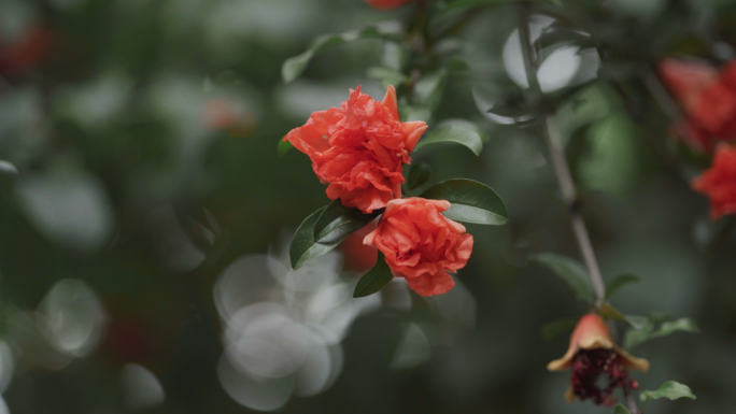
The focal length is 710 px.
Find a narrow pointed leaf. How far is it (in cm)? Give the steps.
Pixel: (330, 43)
Endpoints: (281, 68), (391, 30)
Apparent span = sqrt((391 - 281)^2 + (68 - 30)^2) = 116 px
True span: about 5.0 cm
Distance from the camera = focal length * true span / apparent span = 710 * 5.0 / 116 = 30.6 cm
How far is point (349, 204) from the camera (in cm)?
23.4
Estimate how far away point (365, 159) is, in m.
0.232
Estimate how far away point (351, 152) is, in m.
0.233
